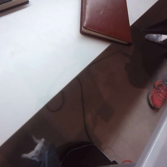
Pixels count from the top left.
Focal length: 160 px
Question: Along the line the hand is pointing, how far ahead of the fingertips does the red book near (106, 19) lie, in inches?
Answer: 15.8 inches

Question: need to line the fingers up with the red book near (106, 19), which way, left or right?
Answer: right

